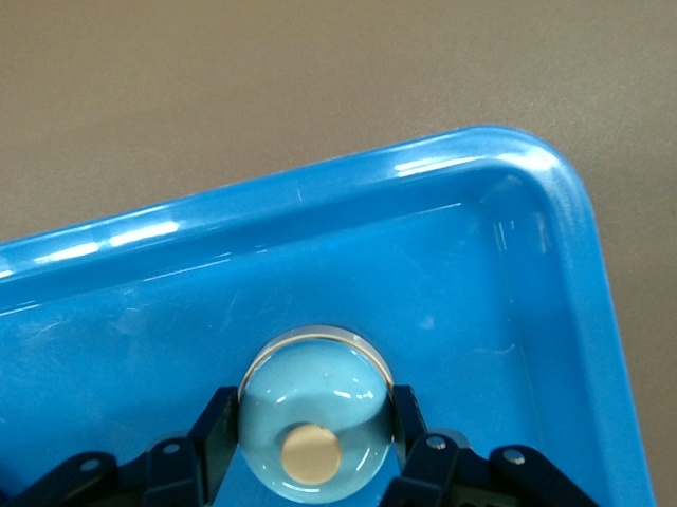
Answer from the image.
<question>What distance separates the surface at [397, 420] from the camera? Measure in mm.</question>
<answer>135 mm.</answer>
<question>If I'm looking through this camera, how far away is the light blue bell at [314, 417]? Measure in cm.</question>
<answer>13.4 cm.</answer>
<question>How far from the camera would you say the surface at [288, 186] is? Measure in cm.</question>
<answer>14.0 cm.</answer>
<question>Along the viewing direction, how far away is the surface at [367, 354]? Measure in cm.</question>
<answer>15.8 cm.</answer>
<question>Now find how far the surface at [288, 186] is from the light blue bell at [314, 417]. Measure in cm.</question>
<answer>7.8 cm.</answer>
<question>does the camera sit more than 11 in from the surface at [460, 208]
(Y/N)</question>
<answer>N.</answer>
